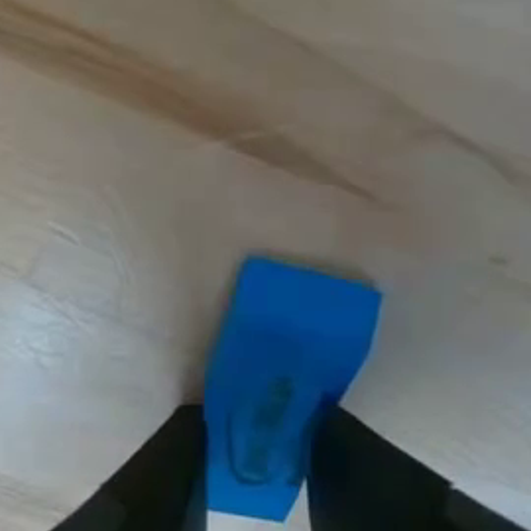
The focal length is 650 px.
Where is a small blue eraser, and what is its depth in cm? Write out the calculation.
Position in the image: (294, 349)
Edges: (206, 369), (324, 407)
Size in pixels = √((324 - 206)² + (407 - 369)²) = 124 px
True size ≈ 1.9 cm
Distance = focal length · true size / size in pixels = 650 · 1.9 / 124 = 10.0 cm
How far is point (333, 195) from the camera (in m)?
0.077
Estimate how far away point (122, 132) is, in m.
0.074
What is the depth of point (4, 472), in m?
0.111
